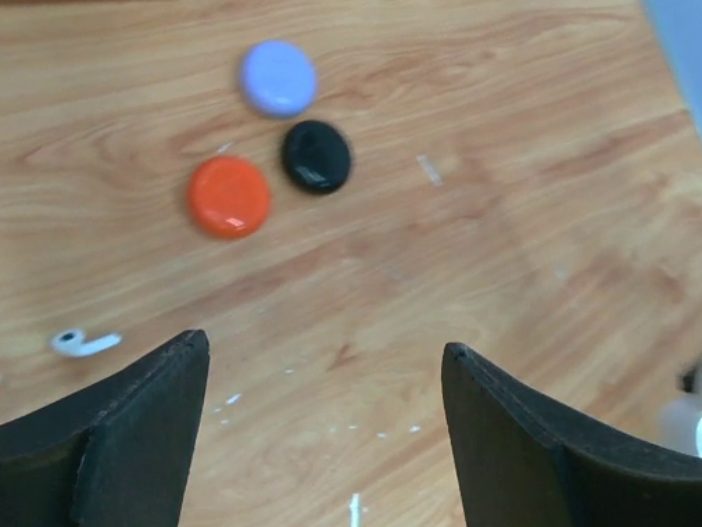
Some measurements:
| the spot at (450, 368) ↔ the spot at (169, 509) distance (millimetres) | 73 |
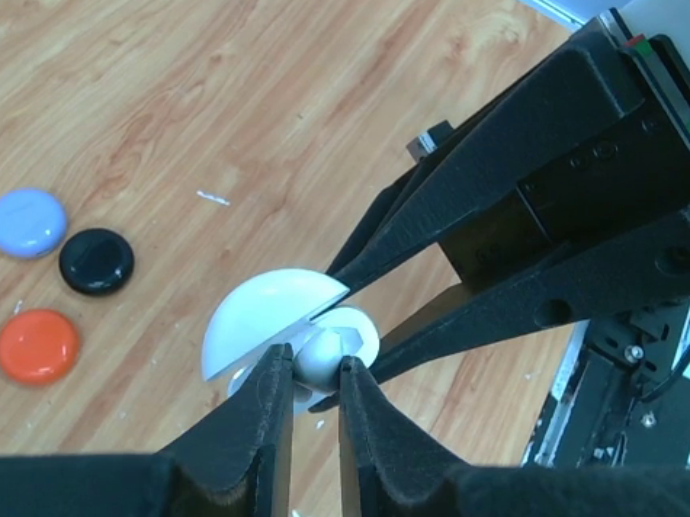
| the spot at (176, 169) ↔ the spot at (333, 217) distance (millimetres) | 127 |
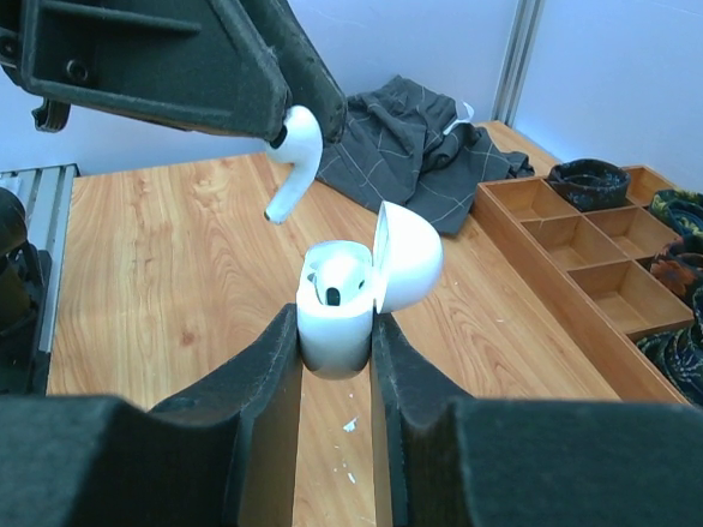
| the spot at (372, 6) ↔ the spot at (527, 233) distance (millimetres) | 421 |
